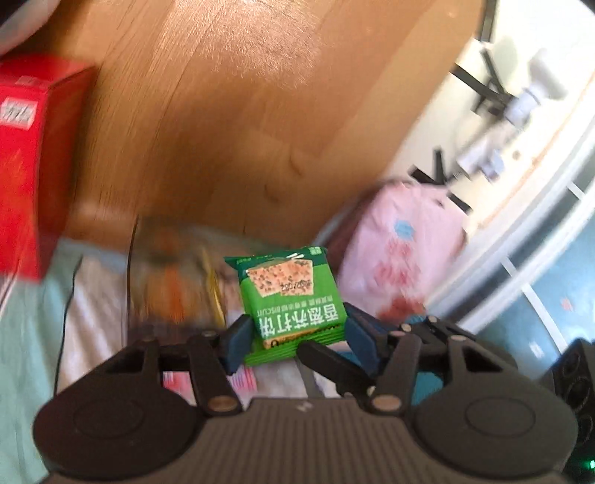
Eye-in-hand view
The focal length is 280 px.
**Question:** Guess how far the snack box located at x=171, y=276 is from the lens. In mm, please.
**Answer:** 210 mm

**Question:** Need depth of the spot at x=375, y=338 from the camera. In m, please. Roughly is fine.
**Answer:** 0.11 m

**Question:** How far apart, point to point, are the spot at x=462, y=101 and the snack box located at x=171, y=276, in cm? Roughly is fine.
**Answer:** 44 cm

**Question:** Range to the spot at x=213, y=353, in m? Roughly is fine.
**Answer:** 0.08 m

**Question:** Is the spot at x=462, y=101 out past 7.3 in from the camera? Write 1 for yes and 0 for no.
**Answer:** 1

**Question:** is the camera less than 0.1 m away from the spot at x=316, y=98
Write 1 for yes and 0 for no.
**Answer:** 0

